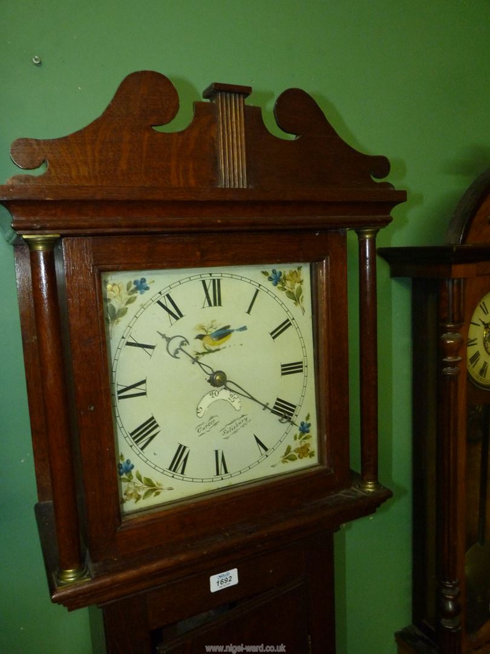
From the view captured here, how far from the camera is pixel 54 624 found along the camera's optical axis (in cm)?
90

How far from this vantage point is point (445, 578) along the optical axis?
3.52 ft

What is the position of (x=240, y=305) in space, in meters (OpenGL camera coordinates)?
(-0.01, 0.03, -0.78)

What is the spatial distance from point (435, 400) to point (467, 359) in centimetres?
11

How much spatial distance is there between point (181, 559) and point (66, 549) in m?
0.15

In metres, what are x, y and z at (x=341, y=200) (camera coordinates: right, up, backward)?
(0.14, 0.19, -0.79)

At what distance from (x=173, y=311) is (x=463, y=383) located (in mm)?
606

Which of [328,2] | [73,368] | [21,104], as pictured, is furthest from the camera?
[328,2]

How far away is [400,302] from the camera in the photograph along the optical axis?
3.79 ft

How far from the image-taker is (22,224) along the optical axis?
0.60 metres

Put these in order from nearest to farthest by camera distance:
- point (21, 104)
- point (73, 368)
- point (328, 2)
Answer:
point (73, 368), point (21, 104), point (328, 2)

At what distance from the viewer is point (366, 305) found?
88 centimetres

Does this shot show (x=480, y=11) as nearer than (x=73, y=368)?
No

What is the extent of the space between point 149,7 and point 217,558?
2.82 ft

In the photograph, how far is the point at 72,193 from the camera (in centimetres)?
62

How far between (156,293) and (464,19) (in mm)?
987

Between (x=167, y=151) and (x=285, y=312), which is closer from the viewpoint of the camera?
(x=167, y=151)

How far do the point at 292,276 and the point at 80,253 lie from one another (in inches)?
12.6

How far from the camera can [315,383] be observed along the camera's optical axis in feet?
2.82

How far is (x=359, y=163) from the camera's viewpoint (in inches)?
32.4

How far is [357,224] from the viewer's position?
0.82 metres

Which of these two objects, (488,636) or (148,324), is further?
(488,636)

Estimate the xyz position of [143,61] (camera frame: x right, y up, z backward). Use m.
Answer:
(-0.17, 0.43, -0.87)
